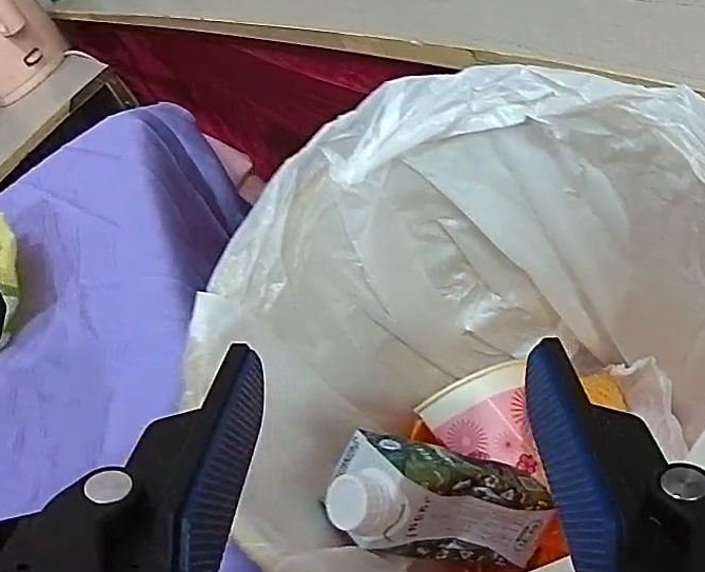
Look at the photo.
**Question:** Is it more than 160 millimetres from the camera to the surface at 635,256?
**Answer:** Yes.

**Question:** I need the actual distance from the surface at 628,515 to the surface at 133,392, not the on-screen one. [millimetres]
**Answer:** About 305 millimetres.

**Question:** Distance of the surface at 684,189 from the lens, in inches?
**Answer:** About 9.9 inches.

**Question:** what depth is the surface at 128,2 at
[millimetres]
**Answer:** About 693 millimetres.

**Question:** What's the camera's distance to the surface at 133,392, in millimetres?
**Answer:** About 338 millimetres.

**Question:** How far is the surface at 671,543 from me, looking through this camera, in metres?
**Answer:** About 0.072 metres.

